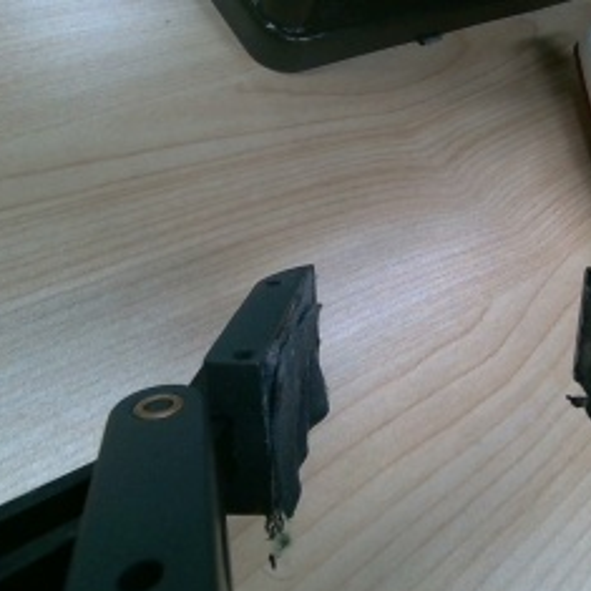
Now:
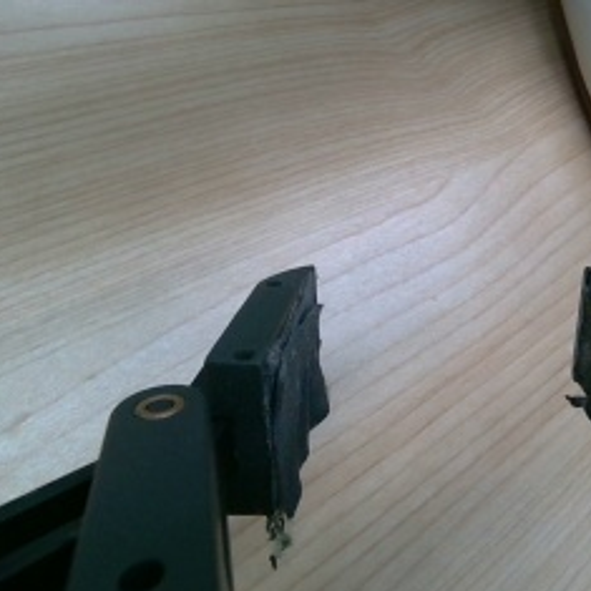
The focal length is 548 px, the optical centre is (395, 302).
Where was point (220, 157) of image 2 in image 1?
hidden
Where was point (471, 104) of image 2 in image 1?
[506, 219]
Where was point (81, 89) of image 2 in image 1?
[111, 231]
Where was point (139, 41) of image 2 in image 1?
[170, 171]
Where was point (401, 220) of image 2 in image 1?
[442, 357]
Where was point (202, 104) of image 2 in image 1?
[237, 239]
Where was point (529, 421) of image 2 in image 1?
[577, 575]
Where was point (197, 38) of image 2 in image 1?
[230, 164]
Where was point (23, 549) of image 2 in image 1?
on the gripper
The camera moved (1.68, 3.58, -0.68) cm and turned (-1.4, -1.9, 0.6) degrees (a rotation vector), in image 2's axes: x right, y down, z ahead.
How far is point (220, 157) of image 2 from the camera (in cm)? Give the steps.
Same point in image 1: hidden, so can't triangulate
Estimated depth ≈ 14.8 cm
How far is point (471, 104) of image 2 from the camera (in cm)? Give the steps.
Same point in image 1: (506, 219)
Lens distortion: small
Corrected for the turn = (506, 219) rotated by (1.4, 1.9, -0.6) degrees = (525, 203)
Disparity in y = 203 - 104 = 99 px
Pixels from centre = 203 - 302 = -99 px
Depth = (focal length · move down - pixels from centre · move ahead) / disparity = (548 · 3.58 - (-99) · (-0.68)) / 99 = (1961.84 - 67.32) / 99 = 1894.52 / 99 = 19.1 cm
